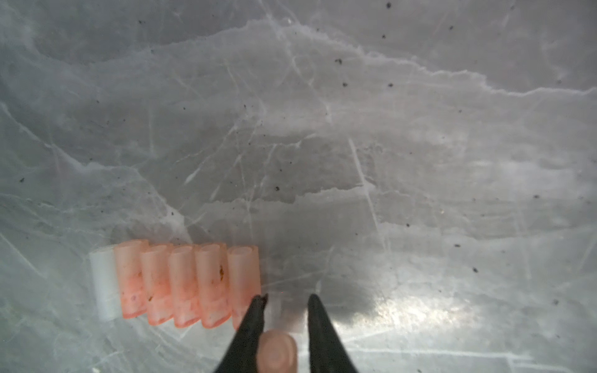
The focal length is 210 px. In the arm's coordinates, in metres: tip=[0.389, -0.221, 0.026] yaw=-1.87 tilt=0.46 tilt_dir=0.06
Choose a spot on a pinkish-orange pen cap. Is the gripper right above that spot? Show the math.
Pinkish-orange pen cap: at (127, 251)
Where the gripper would land: (289, 293)
Gap right in the image ≈ -0.083 m
Gap up in the image ≈ 0.021 m
Image right, in the arm's axes = (cos(yaw), sin(yaw)) = (cos(-1.87), sin(-1.87)) = (-0.295, -0.956)
Image up, in the arm's axes = (-sin(yaw), cos(yaw)) = (0.956, -0.295)
Move = gap right * image right + gap up * image up = -0.083 * (-0.295, -0.956) + 0.021 * (0.956, -0.295) = (0.045, 0.073) m
Goal = tip + move = (0.389, -0.221) + (0.045, 0.073) = (0.434, -0.148) m
Distance to move = sqrt(0.045^2 + 0.073^2) = 0.086 m
Lined up (within 0.02 m)? 0.086 >= 0.02, so no
